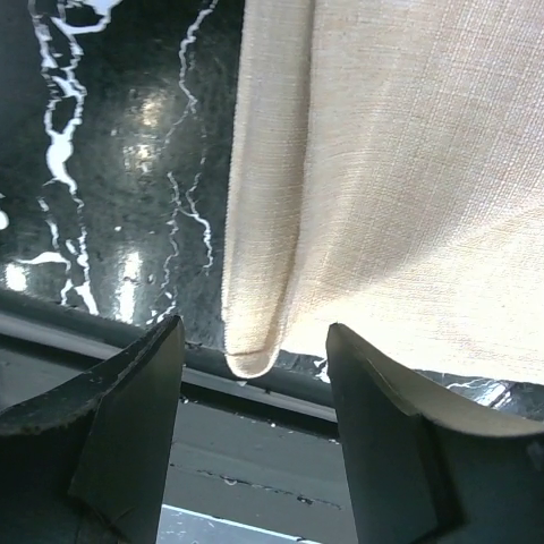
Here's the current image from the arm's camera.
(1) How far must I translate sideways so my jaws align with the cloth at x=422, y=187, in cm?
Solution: 6 cm to the right
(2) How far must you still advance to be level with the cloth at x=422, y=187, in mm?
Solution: about 33 mm
